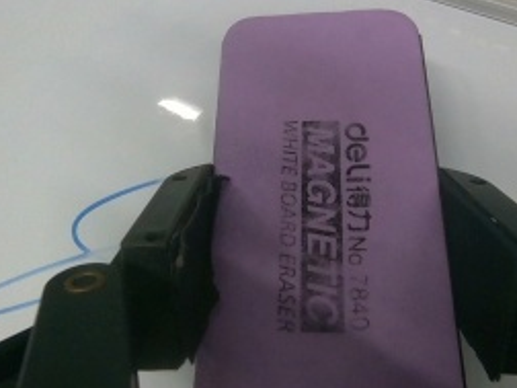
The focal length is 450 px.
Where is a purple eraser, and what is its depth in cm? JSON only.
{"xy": [329, 350], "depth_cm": 7.6}
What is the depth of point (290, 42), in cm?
9.8
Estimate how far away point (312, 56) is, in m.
0.10
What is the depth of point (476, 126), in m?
0.13
